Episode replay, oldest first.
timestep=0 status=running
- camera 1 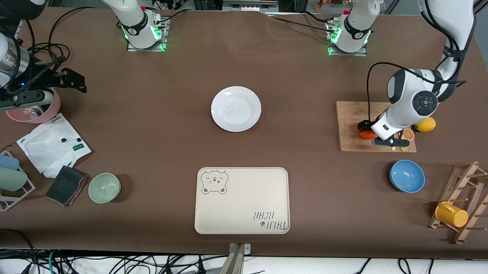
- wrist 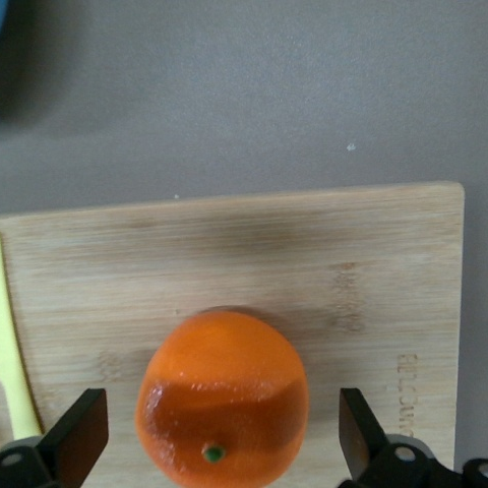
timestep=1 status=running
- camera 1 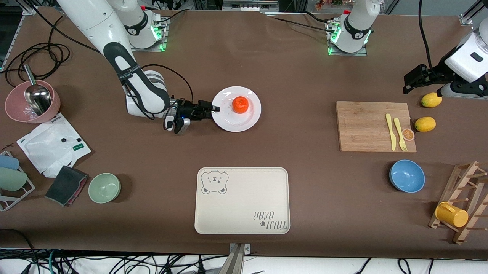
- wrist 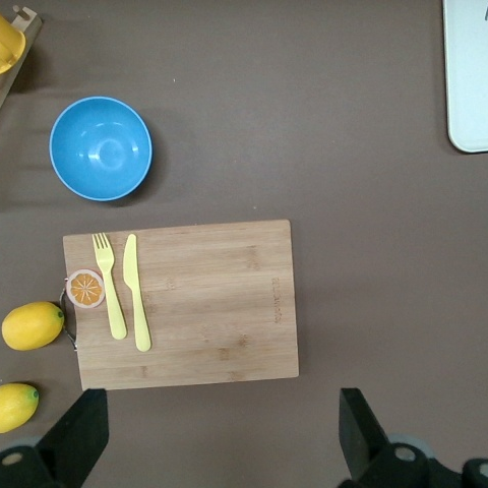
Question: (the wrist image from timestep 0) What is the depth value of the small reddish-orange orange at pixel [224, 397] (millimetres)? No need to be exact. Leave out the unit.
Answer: 151

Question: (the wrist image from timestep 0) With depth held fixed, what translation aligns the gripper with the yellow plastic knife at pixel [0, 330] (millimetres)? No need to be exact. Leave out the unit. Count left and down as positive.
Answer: [116, -17]

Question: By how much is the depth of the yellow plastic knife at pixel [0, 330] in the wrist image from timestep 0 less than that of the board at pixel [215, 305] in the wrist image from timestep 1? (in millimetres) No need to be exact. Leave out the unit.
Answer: 380

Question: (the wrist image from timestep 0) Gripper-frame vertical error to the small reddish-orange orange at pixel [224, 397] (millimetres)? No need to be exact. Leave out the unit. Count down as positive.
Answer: -6

